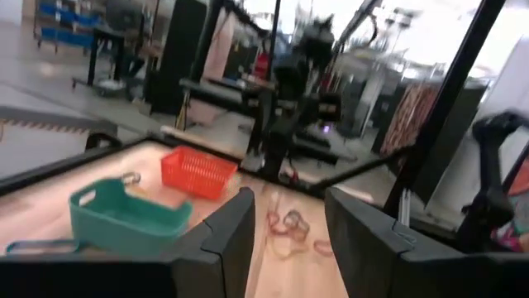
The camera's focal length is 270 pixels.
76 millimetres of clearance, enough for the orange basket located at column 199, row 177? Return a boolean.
False

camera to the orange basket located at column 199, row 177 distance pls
557 millimetres.

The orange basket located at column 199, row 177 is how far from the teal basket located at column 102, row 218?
235 millimetres.

